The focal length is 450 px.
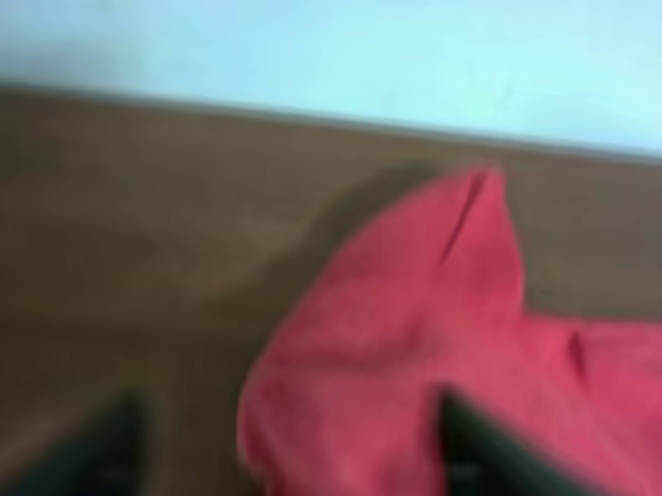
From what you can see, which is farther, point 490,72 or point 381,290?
point 490,72

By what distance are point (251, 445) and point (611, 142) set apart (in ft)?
0.94

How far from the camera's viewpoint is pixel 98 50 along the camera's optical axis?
0.826ft

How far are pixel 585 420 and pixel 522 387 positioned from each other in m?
0.03

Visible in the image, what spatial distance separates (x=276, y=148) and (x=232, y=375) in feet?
0.46

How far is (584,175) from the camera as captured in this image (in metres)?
0.29

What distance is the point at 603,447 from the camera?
0.647ft

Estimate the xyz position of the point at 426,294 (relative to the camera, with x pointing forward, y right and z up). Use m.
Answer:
(0.219, 0.045, -0.022)

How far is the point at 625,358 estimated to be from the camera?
0.722 feet

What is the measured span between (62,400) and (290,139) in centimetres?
18.6

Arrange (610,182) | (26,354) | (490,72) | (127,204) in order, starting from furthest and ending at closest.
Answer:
(610,182) > (490,72) > (127,204) > (26,354)

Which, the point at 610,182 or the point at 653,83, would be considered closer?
the point at 653,83

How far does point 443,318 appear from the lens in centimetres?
21.4

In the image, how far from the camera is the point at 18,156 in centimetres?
24.5

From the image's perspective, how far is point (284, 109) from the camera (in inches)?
11.28

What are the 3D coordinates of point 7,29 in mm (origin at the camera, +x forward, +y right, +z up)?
(241, -187, 127)

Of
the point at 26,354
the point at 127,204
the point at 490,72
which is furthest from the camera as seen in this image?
the point at 490,72

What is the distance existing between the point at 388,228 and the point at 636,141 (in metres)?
0.19

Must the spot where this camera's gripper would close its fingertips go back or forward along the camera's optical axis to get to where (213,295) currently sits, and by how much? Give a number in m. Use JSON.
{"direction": "forward", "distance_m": 0.123}

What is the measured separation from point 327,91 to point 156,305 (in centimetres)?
16.1

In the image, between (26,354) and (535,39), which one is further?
(535,39)

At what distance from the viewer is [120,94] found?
27.8 centimetres

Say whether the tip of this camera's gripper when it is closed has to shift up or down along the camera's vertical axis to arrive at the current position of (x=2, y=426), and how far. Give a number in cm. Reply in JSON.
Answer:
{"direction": "down", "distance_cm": 4.1}

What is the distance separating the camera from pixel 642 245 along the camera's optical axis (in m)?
0.27

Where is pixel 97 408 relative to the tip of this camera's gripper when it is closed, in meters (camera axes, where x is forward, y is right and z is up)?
(0.089, -0.092, -0.036)

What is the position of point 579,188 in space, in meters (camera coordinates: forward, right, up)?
(0.284, 0.151, 0.037)

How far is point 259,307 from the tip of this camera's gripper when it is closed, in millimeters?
126
